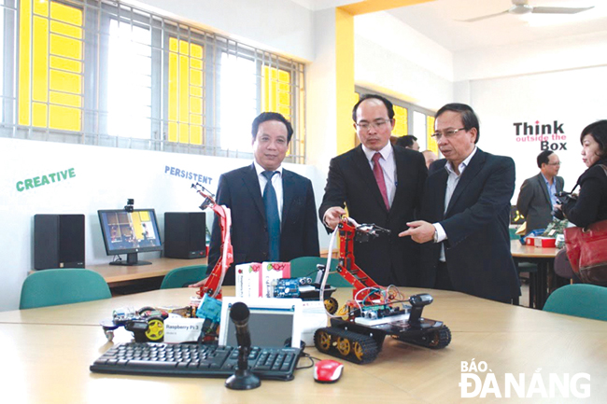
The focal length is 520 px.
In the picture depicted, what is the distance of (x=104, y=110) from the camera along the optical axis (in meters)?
4.27

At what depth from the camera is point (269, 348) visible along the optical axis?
1.44 metres

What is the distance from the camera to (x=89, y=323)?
195cm

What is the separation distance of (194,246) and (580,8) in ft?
18.7

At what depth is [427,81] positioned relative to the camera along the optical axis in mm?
9336

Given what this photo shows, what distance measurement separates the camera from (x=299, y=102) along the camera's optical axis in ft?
21.0

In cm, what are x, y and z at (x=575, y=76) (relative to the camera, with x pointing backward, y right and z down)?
(-962, 501, -232)

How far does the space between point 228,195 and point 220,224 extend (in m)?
0.85

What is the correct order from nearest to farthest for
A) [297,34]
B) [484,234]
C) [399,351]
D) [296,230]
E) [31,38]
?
[399,351]
[484,234]
[296,230]
[31,38]
[297,34]

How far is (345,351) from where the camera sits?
1.48 metres

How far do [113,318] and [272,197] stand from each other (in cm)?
131

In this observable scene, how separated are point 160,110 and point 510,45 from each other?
754 cm

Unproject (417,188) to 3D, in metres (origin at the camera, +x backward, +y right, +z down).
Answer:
(-2.79, 0.61, -0.07)

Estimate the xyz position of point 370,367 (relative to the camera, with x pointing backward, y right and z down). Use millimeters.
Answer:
(-1435, 183, 453)

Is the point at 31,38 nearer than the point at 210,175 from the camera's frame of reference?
Yes

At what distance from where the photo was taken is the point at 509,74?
390 inches

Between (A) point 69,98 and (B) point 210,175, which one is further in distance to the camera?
(B) point 210,175

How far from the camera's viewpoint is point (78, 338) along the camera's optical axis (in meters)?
1.73

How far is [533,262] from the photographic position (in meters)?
5.09

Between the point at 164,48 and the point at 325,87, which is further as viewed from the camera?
the point at 325,87

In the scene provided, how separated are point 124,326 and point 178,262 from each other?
246 centimetres

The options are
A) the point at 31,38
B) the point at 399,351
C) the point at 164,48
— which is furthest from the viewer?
the point at 164,48

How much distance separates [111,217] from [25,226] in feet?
1.94
